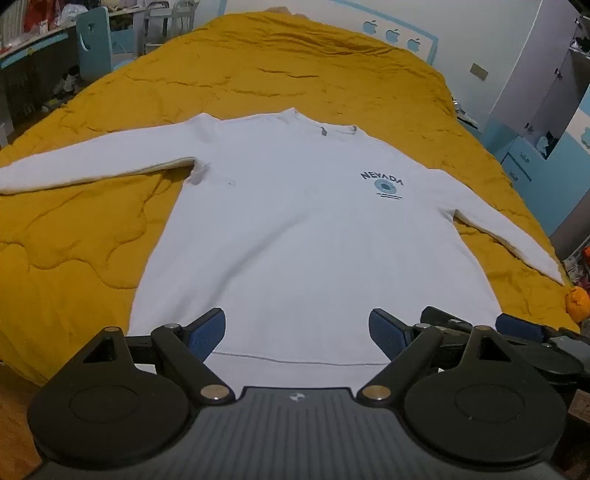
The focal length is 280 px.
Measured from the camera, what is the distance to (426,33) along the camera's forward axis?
1.387 metres

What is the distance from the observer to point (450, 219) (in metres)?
0.477

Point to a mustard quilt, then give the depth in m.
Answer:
(257, 62), 0.976 m

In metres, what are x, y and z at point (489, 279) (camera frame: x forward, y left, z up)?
(0.375, -0.313, -0.055)

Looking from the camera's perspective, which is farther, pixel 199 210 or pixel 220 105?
pixel 220 105

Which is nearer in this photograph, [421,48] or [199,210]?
[199,210]

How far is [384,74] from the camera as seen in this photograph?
130.1 cm

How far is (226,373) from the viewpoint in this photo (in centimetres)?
20.0

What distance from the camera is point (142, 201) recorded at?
32.3 cm

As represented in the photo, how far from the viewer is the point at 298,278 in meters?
0.292

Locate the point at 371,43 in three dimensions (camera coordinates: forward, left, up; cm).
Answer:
(133.3, -44.8, 125.9)

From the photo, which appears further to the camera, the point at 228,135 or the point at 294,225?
the point at 228,135

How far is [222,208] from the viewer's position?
34.8 cm

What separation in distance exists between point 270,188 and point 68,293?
1.007 ft

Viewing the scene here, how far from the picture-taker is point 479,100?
168.9cm

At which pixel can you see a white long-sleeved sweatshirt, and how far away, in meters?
[295, 229], 0.346 meters

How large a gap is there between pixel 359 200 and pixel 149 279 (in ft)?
1.099

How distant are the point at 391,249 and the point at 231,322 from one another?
24.2 centimetres

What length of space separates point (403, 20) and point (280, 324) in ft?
6.994
